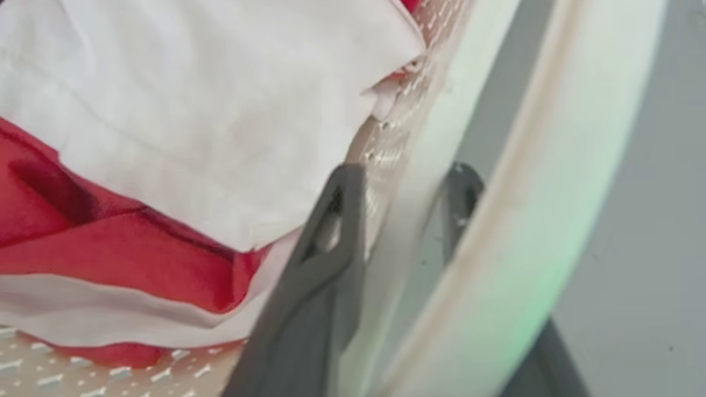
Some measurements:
the spot at (313, 82) distance to camera (centimetres):
23.3
the spot at (78, 58) distance to camera (centimetres):
22.8
the spot at (197, 298) distance to camera (centimetres):
22.6
the spot at (248, 219) distance to camera (centimetres):
23.4
the spot at (275, 36) distance to camera (centimetres):
23.1
